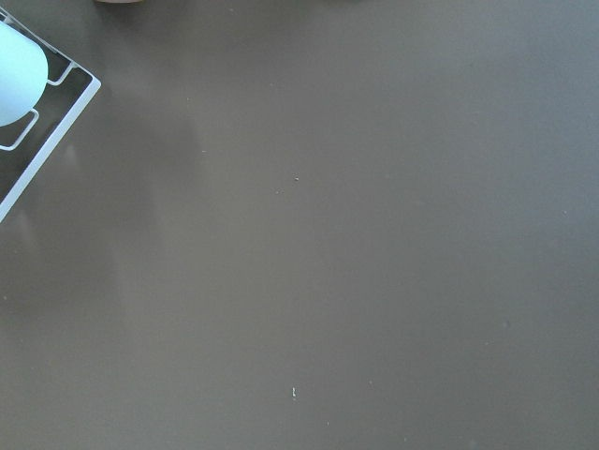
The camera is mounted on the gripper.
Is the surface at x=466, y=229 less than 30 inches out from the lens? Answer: Yes
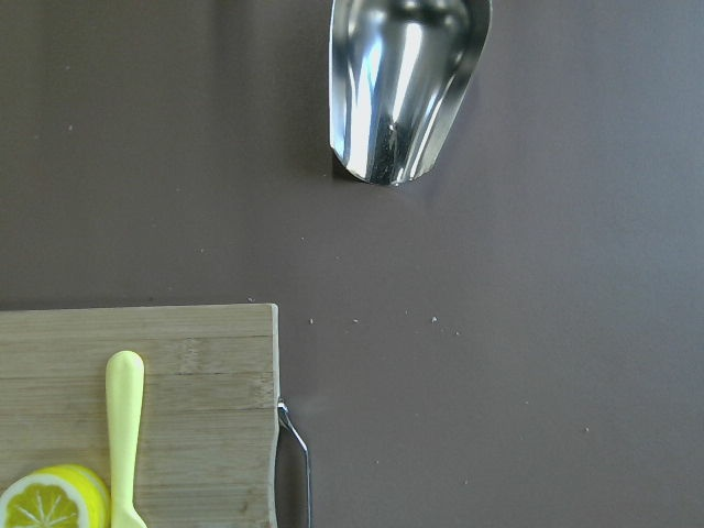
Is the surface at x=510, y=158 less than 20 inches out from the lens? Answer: Yes
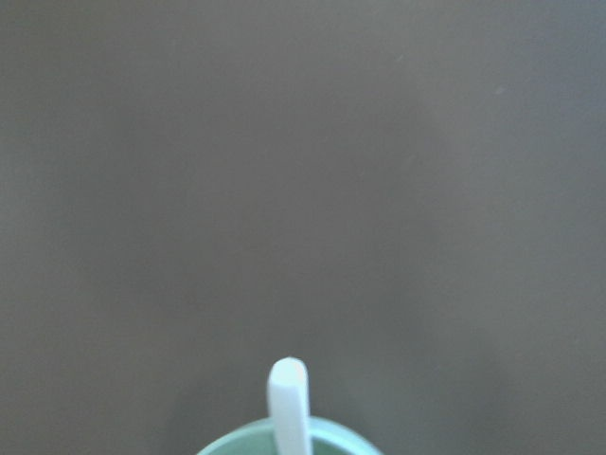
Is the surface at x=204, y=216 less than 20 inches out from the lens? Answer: Yes
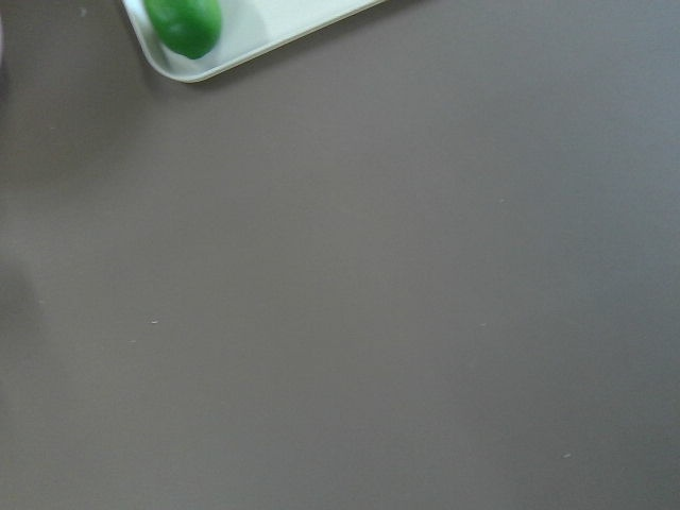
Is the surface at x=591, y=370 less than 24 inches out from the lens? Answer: Yes
